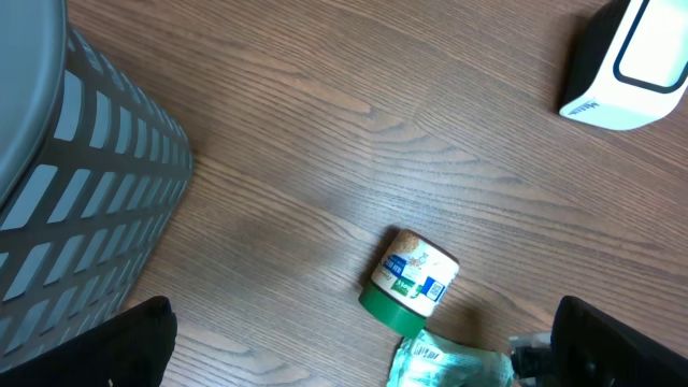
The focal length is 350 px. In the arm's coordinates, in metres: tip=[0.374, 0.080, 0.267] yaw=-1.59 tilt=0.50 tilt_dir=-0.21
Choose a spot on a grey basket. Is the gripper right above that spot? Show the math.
Grey basket: at (97, 167)
Spot straight below the gripper: (318, 234)
Gap right in the image ≈ -0.106 m
Gap up in the image ≈ 0.047 m
Image right, in the arm's axes = (cos(yaw), sin(yaw)) = (cos(-1.59), sin(-1.59)) = (-0.019, -1.000)
Image up, in the arm's axes = (-sin(yaw), cos(yaw)) = (1.000, -0.019)
Move = gap right × image right + gap up × image up = -0.106 × (-0.019, -1.000) + 0.047 × (1.000, -0.019) = (0.049, 0.105) m
Goal = tip + move = (0.374, 0.080) + (0.049, 0.105) = (0.423, 0.185) m
Distance to move = √(0.049² + 0.105²) = 0.116 m
Lined up (within 0.02 m)? 0.116 ≥ 0.02, so no
